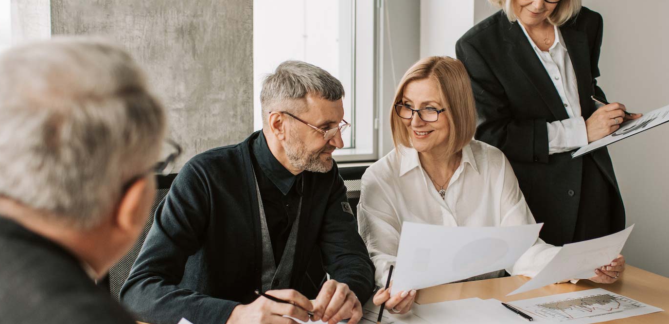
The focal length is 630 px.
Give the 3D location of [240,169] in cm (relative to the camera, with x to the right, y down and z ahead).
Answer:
(-26, 2, 176)

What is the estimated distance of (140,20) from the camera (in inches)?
95.7

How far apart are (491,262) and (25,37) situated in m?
1.92

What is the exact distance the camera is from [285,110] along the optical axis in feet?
5.70

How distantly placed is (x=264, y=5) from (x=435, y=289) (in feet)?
5.73

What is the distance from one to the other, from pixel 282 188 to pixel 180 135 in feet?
2.96

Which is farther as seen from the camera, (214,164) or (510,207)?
(510,207)

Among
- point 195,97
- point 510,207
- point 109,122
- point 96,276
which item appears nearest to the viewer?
point 109,122

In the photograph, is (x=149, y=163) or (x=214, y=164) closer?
(x=149, y=163)

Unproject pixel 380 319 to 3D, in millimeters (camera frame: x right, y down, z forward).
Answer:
(105, 354, 1430)

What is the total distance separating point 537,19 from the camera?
2254 millimetres

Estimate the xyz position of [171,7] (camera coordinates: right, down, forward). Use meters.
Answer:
(-0.63, -0.60, 2.48)

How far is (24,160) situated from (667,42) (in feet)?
11.2

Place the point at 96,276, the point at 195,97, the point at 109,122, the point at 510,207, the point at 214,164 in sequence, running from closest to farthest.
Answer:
the point at 109,122
the point at 96,276
the point at 214,164
the point at 510,207
the point at 195,97

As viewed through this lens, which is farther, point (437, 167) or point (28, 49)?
point (437, 167)

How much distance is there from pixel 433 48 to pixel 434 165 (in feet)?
3.67

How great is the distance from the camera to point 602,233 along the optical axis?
2.32 meters

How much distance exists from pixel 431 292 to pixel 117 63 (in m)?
1.18

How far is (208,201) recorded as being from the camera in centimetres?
168

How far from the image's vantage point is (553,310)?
1.50 metres

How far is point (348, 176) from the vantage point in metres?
2.28

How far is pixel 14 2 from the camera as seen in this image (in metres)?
2.41

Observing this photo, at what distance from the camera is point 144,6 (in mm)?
2432
